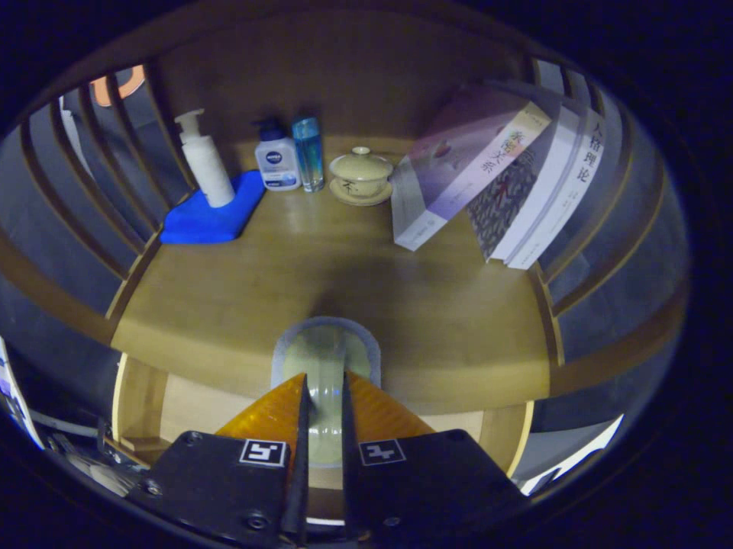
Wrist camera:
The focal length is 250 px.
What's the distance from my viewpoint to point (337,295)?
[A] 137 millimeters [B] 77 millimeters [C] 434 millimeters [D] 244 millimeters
[D] 244 millimeters
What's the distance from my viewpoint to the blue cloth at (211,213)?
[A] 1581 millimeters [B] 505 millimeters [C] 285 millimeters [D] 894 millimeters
[C] 285 millimeters
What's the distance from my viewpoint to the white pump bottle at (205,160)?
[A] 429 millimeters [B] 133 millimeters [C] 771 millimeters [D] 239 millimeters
[D] 239 millimeters
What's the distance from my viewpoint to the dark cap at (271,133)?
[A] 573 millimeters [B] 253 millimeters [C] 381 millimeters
[B] 253 millimeters
